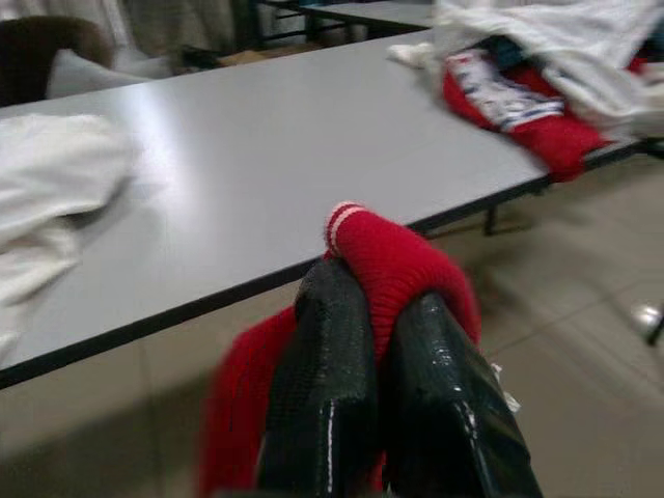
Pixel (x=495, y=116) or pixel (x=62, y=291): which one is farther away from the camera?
Pixel (x=495, y=116).
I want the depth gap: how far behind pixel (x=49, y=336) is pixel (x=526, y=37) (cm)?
20.8 cm.
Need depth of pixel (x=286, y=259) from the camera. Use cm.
32.9 cm.
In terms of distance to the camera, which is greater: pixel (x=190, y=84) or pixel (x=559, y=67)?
Pixel (x=190, y=84).
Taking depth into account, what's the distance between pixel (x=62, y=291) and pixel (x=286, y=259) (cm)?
16.6 cm.
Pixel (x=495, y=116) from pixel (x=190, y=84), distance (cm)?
60.2 cm.
